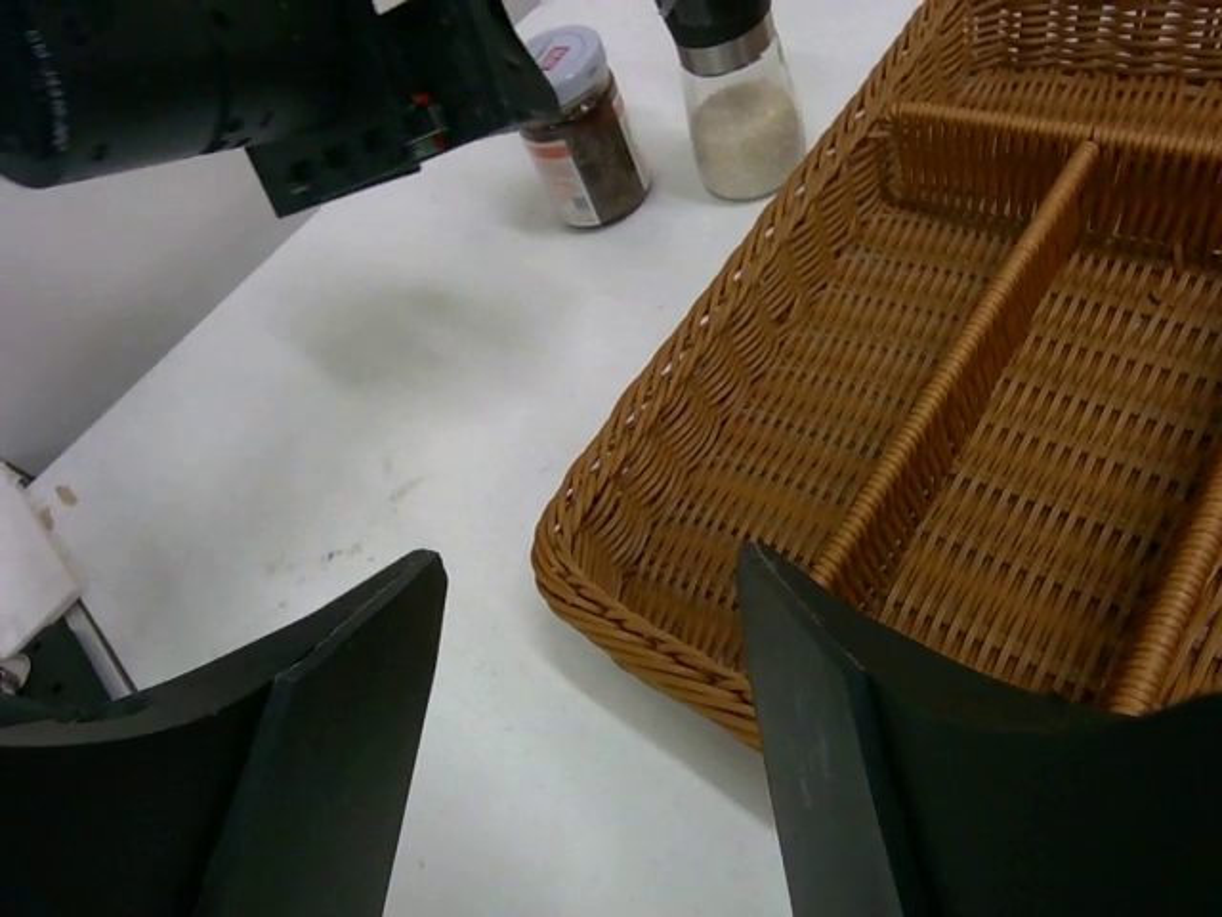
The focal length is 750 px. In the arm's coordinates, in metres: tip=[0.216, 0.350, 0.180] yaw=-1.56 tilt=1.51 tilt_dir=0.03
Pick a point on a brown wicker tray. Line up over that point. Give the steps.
Brown wicker tray: at (940, 390)
Going straight down, the gripper lands at: (708, 712)
Gap right in the image ~ 0.090 m
Gap up in the image ~ 0.097 m
Image right, in the arm's axes = (cos(yaw), sin(yaw)) = (cos(-1.56), sin(-1.56)) = (0.011, -1.000)
Image up, in the arm's axes = (-sin(yaw), cos(yaw)) = (1.000, 0.011)
Move = gap right * image right + gap up * image up = 0.090 * (0.011, -1.000) + 0.097 * (1.000, 0.011) = (0.098, -0.089) m
Goal = tip + move = (0.216, 0.350) + (0.098, -0.089) = (0.314, 0.261) m
Distance to move = sqrt(0.098**2 + (-0.089)**2) = 0.132 m
Already lined up (within 0.02 m)? 0.132 >= 0.02, so no
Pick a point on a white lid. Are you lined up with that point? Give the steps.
White lid: at (569, 56)
Going straight down, the gripper lands at: (708, 712)
Gap right in the image ~ -0.034 m
Gap up in the image ~ 0.334 m
Image right, in the arm's axes = (cos(yaw), sin(yaw)) = (cos(-1.56), sin(-1.56)) = (0.011, -1.000)
Image up, in the arm's axes = (-sin(yaw), cos(yaw)) = (1.000, 0.011)
Move = gap right * image right + gap up * image up = -0.034 * (0.011, -1.000) + 0.334 * (1.000, 0.011) = (0.334, 0.038) m
Goal = tip + move = (0.216, 0.350) + (0.334, 0.038) = (0.550, 0.388) m
Distance to move = sqrt(0.334**2 + 0.038**2) = 0.336 m
Lined up (within 0.02 m)? 0.336 >= 0.02, so no
